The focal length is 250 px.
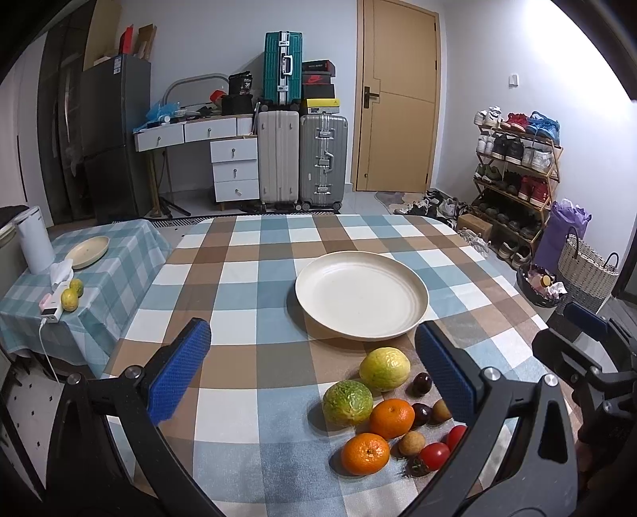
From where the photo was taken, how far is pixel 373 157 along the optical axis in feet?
7.445

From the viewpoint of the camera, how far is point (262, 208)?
1.855 m

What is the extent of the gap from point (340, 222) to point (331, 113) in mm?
1434

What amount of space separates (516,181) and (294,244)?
5.348ft

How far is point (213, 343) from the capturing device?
279mm

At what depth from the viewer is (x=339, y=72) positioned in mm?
1797

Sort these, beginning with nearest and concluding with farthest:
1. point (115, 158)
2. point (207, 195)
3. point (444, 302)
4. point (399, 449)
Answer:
point (399, 449) → point (444, 302) → point (115, 158) → point (207, 195)

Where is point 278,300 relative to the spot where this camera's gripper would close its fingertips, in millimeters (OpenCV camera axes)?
(-50, 43, 228)

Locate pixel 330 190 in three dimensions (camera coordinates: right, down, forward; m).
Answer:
(0.141, -0.446, 1.838)

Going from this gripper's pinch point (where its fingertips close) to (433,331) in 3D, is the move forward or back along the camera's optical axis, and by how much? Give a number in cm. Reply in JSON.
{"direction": "back", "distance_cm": 3.4}

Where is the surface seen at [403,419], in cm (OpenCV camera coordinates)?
(8.1, 15.1, 16.7)

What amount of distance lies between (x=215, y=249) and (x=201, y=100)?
193.3 cm

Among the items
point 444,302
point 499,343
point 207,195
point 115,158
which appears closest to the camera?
point 499,343

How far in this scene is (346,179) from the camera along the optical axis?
234.6 centimetres

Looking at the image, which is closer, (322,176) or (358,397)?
(358,397)

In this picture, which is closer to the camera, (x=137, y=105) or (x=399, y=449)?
(x=399, y=449)

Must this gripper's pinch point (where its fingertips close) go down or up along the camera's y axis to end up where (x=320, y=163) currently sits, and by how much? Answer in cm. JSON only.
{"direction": "up", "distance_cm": 66.1}

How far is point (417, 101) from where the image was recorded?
2.001 m

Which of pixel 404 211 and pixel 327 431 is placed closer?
pixel 327 431

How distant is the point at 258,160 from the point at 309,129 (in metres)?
0.433

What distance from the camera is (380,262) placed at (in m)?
0.421

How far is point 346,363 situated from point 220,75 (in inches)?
88.63

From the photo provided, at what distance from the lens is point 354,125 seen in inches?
81.91

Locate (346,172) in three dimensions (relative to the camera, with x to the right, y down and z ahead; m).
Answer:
(0.342, -0.756, 2.312)

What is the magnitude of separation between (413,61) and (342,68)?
2.576 ft

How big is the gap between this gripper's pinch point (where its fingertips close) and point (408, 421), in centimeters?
15.2

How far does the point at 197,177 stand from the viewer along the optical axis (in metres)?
2.050
